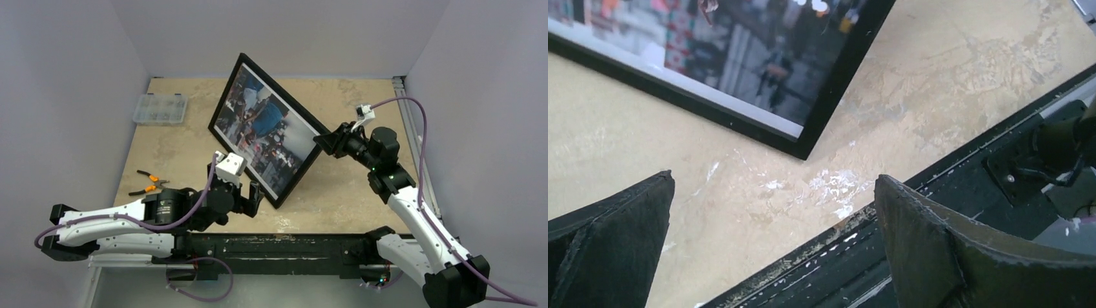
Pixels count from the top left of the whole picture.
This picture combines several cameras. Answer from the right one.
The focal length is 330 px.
**For the next grasp on the black base rail at x=953, y=185, shift left or shift right?**
right

**If the end effector travels 0.2 metres straight along where it's pointed, does it stop short of the black base rail at x=953, y=185? (yes/no)**
no

